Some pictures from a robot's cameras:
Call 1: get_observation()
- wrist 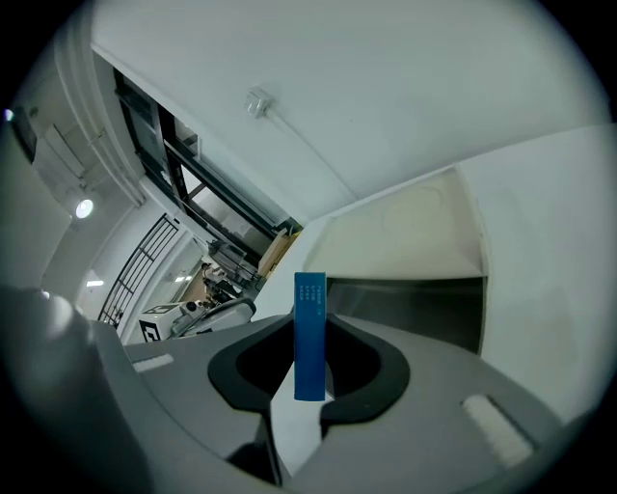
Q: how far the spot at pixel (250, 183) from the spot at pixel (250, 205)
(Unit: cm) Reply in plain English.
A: Looks like 31.4 cm.
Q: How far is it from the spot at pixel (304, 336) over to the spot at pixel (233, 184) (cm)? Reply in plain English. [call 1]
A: Around 178.0 cm, point to point.
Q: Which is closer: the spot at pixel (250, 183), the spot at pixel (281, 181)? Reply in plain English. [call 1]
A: The spot at pixel (281, 181) is closest.
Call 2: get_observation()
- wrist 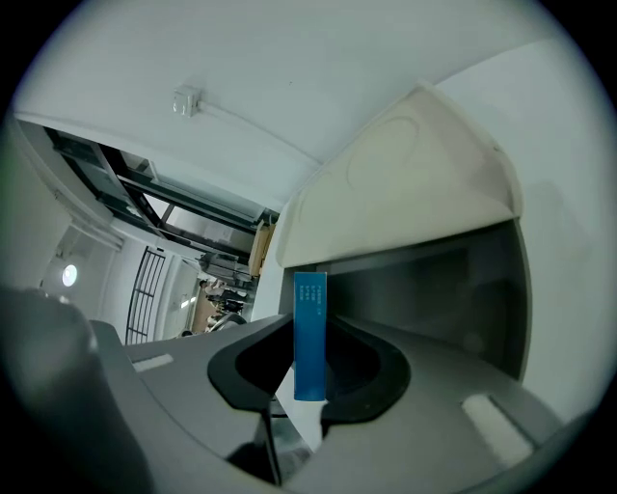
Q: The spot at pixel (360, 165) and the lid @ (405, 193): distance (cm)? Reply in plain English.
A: I'd say 6.9 cm.
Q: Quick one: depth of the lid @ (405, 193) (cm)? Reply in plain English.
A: Approximately 7.8 cm.
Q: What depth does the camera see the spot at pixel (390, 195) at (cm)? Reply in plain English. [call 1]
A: 20.2 cm from the camera.
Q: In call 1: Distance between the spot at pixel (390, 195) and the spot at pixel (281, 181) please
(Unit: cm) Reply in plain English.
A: 57.1 cm or so.
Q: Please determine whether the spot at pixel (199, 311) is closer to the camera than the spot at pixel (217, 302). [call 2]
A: No.
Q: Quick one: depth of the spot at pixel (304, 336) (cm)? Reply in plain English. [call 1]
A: Close to 9.0 cm.
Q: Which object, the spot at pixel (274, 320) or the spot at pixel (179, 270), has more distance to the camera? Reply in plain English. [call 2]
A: The spot at pixel (179, 270).
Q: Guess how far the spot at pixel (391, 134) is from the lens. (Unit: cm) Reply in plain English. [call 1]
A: About 31.1 cm.
